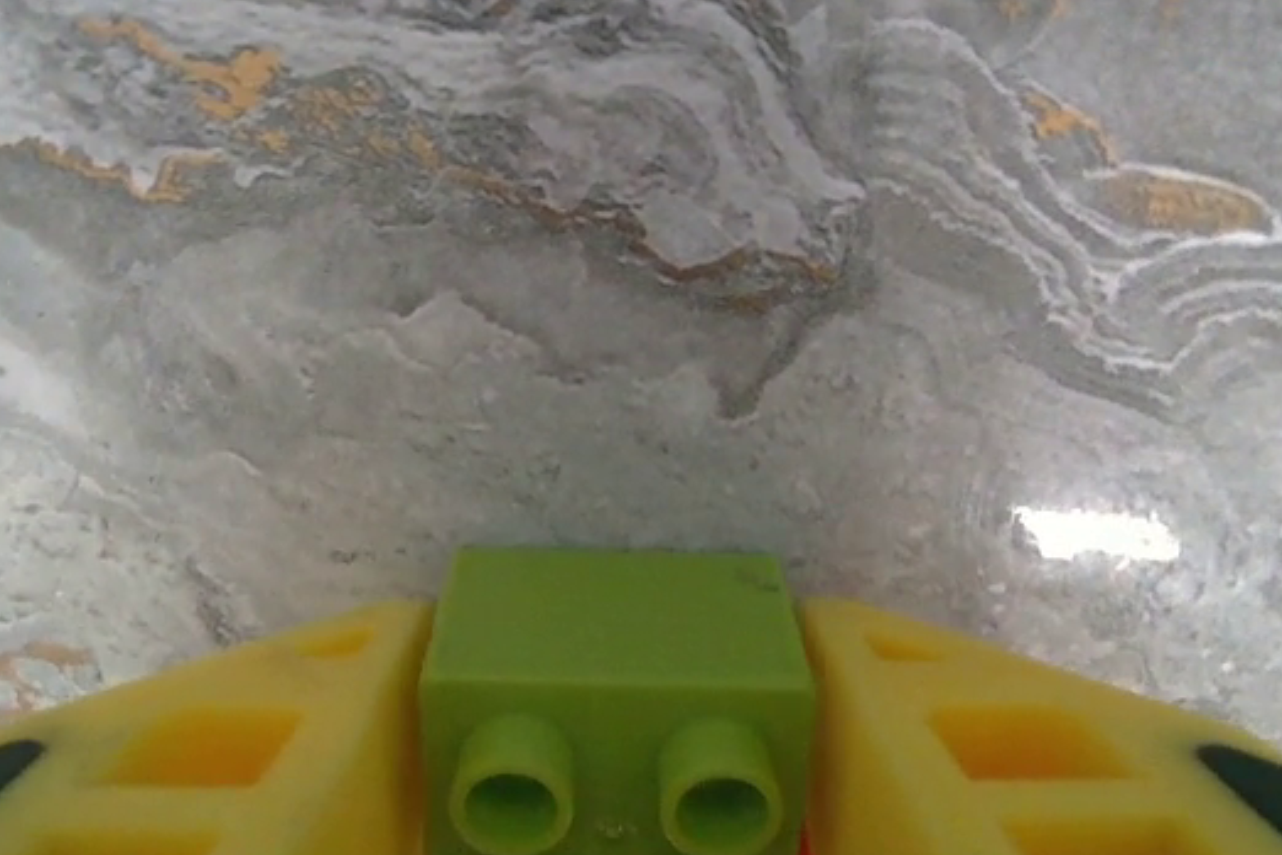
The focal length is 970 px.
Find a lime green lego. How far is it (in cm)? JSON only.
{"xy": [620, 698], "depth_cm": 7.4}
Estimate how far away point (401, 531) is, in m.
0.092
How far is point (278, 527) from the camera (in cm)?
9.2
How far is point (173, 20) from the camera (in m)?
0.078
